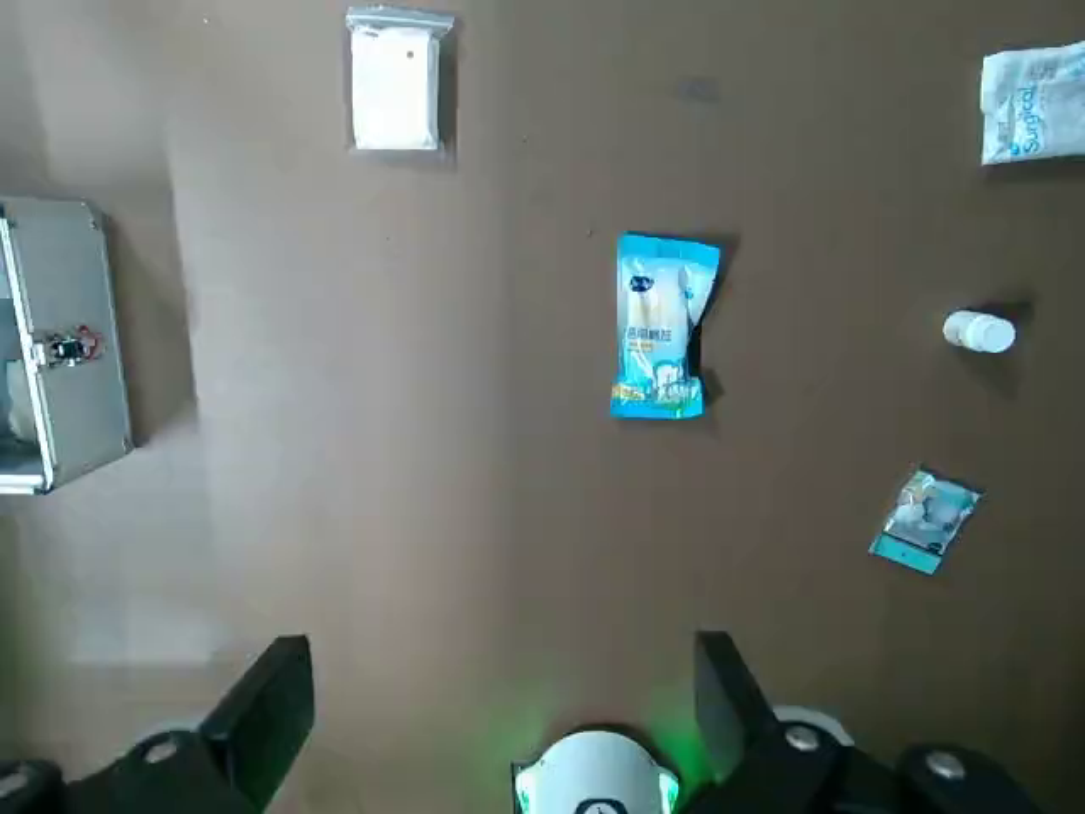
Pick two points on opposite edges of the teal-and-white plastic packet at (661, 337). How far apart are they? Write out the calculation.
True span ≈ 16.8 cm
Endpoints: (653, 417), (671, 240)
Span in the image = sqrt((671 - 653)^2 + (417 - 240)^2) = 178 px
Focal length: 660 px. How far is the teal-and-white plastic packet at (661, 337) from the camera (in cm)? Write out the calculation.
Depth = focal length * true span / span in the image = 660 * 16.8 / 178 = 62.3 cm
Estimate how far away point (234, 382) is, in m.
0.66
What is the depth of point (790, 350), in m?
0.64
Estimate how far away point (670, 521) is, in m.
0.69
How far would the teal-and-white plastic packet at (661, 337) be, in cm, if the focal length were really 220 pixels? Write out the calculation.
Depth = focal length * true span / span in the image = 220 * 16.8 / 178 = 20.8 cm
